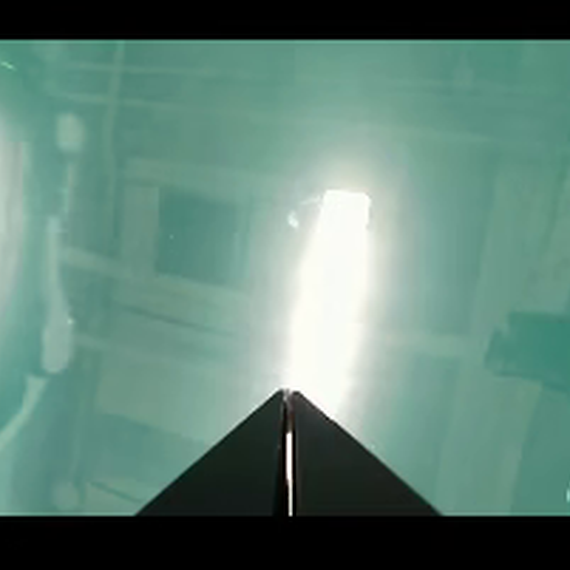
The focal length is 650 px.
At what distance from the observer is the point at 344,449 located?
12.9cm

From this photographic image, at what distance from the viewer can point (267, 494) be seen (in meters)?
0.117

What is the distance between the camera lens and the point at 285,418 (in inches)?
5.88

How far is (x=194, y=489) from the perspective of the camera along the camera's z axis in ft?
0.360

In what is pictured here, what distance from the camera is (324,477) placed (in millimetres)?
116

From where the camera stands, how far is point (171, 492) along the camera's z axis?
0.109 metres

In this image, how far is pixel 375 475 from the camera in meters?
0.117

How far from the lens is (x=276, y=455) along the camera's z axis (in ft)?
0.417
